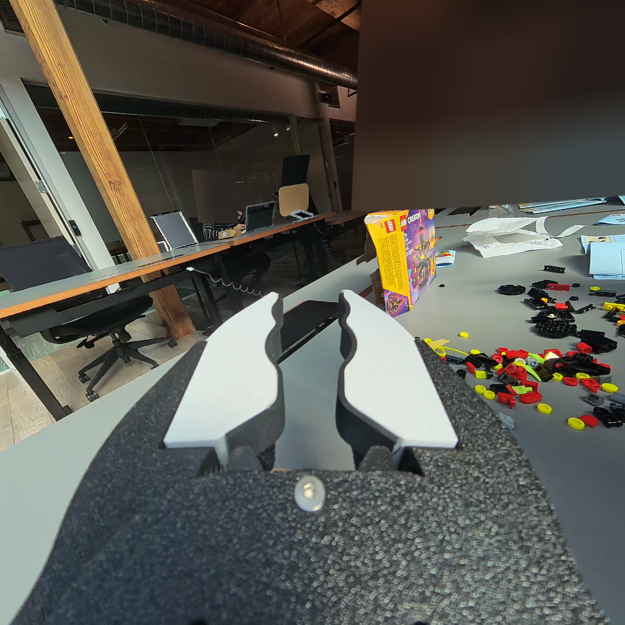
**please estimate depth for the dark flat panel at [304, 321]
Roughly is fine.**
Around 0.4 metres.

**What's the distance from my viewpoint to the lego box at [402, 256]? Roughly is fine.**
Around 0.4 metres.

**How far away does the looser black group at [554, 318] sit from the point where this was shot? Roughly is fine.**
Around 0.3 metres.

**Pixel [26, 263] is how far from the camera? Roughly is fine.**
Around 1.7 metres.

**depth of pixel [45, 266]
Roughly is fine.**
Around 1.7 metres.

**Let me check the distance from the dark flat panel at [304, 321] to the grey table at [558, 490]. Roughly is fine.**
Around 0.3 metres.

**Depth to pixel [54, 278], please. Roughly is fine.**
Around 1.8 metres.

